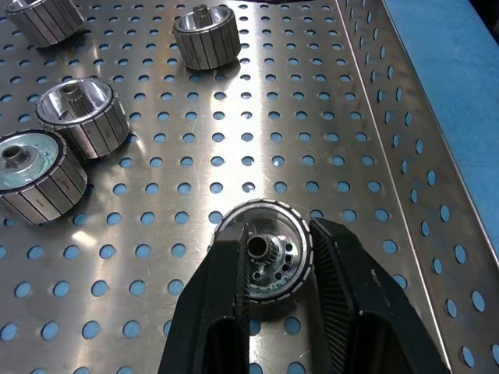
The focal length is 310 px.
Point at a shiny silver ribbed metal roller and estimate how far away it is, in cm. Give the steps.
Pixel: (207, 35)
Opposite edges: (178, 46), (236, 26)
Apparent size = √((236 − 178)² + (46 − 26)²) = 61 px
Actual size ≈ 3.3 cm
Distance = focal length × actual size ÷ apparent size = 310 × 3.3 ÷ 61 = 16.8 cm
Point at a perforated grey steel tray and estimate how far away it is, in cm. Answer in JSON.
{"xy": [320, 124], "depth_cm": 15.4}
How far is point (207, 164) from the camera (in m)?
0.143
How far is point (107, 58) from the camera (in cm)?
18.7
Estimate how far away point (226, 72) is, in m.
0.176
